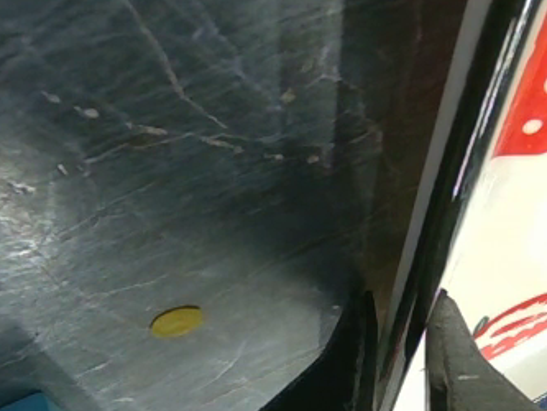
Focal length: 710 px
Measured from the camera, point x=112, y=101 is three inches away.
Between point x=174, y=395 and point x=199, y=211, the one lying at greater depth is point x=174, y=395.
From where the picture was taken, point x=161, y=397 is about six inches away.
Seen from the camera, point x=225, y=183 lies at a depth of four inches.
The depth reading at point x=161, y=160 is three inches.
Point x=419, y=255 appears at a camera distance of four inches.
